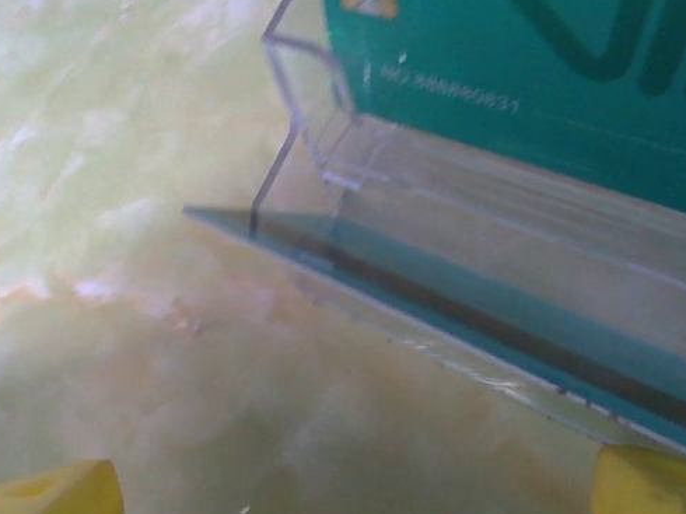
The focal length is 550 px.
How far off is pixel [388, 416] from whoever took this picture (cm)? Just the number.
11.7
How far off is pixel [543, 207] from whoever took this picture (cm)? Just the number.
12.3
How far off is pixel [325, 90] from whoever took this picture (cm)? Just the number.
15.3
